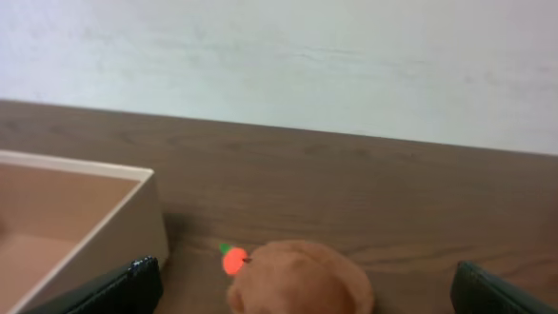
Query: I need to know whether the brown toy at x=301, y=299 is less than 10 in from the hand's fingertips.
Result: Yes
